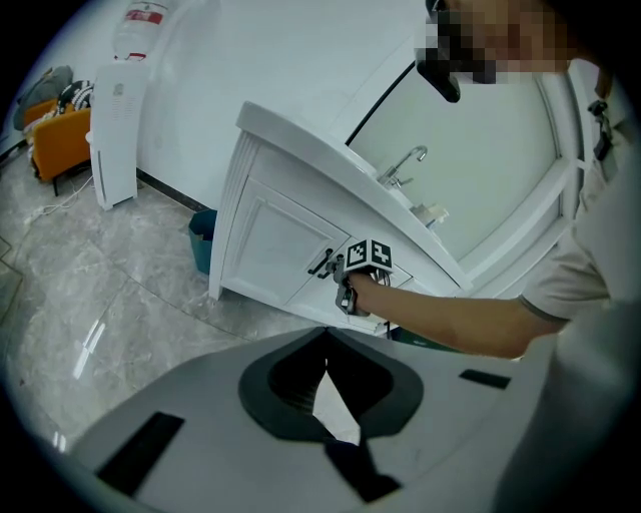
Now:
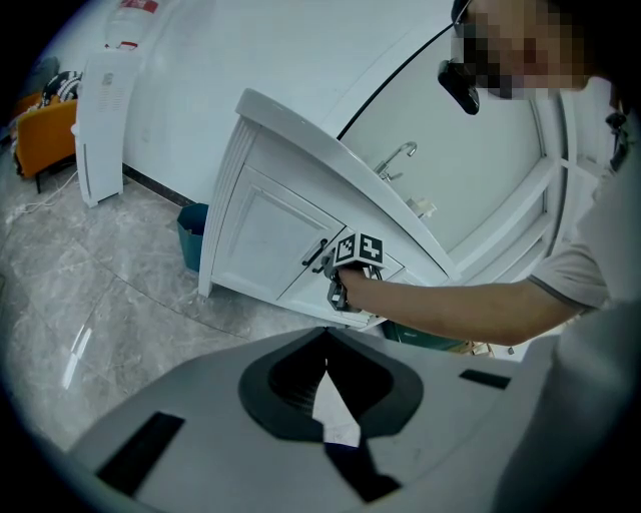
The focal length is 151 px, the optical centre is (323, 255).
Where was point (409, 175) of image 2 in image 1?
[420, 180]
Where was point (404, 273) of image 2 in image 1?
[411, 282]
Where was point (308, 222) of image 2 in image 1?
[313, 232]
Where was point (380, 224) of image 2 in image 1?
[385, 233]
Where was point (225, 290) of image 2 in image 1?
[234, 294]
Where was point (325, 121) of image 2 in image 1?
[333, 126]
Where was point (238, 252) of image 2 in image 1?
[246, 259]
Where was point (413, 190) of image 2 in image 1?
[424, 195]
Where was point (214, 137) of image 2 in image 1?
[225, 145]
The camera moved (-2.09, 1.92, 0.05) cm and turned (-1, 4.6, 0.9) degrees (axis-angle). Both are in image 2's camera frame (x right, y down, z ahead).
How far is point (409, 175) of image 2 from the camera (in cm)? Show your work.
In image 1: (420, 180)
Lens distortion: too large to triangulate
Depth ≈ 86.3 cm
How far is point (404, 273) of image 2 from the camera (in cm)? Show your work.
In image 1: (411, 282)
Lens distortion: too large to triangulate
Depth ≈ 52.7 cm
